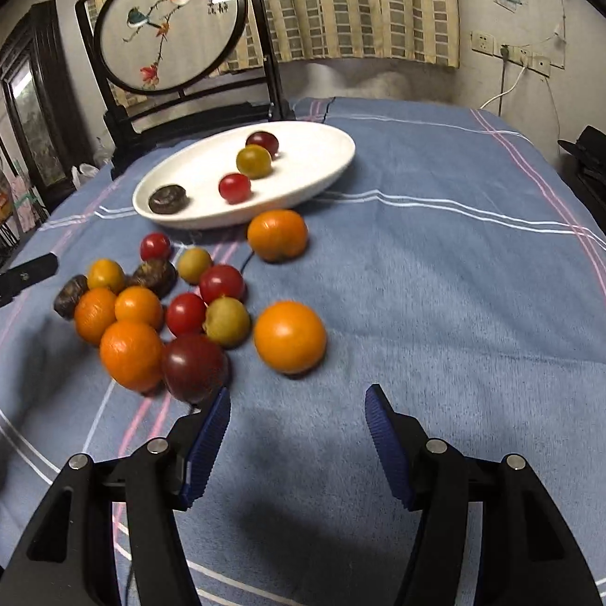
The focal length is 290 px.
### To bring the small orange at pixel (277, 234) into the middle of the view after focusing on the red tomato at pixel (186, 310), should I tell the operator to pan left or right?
Right.

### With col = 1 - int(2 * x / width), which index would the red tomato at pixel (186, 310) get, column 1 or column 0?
Column 1.

